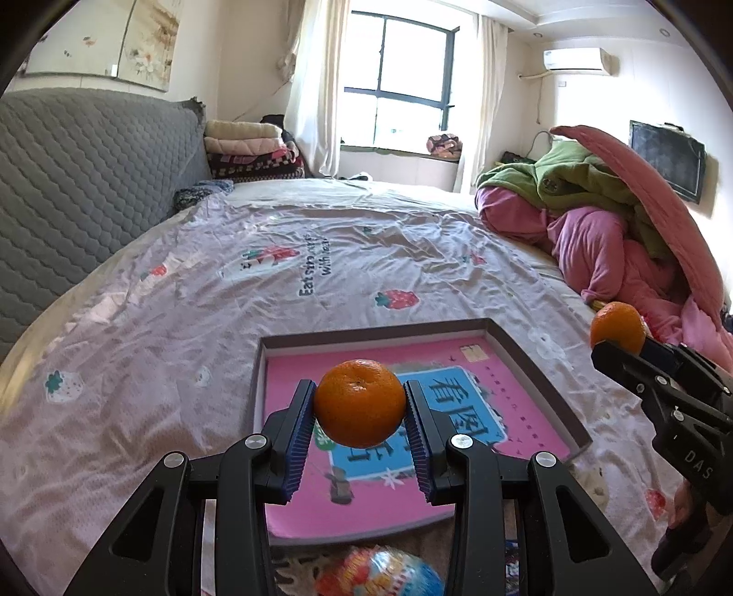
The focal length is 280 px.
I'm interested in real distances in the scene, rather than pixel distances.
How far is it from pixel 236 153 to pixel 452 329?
173.2 centimetres

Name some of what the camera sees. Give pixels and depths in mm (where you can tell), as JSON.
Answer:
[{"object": "shallow brown tray", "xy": [530, 370], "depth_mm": 291}, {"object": "colourful egg-shaped toy", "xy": [380, 573]}, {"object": "grey quilted headboard", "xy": [83, 184]}, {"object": "orange tangerine", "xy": [360, 402], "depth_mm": 101}]

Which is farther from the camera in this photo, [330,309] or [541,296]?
[541,296]

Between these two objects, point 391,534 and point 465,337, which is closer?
point 391,534

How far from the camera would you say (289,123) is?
2.038 m

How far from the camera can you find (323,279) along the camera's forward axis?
485mm

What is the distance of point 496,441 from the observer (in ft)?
0.763

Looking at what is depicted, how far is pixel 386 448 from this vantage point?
23.1 cm

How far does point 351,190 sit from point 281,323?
105.5 centimetres

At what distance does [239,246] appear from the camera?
568 mm

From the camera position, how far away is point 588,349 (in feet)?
1.198

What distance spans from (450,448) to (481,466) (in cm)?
1.2

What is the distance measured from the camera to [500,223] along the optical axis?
855 millimetres

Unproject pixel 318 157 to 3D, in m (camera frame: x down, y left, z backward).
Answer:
(-1.401, 0.389, -2.219)

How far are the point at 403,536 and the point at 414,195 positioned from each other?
135.6 centimetres

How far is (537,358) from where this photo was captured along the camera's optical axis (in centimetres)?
34.5

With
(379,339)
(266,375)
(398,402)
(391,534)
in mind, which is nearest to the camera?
(398,402)

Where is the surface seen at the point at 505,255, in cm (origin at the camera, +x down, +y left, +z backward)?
(-14.8, -35.4, -62.8)
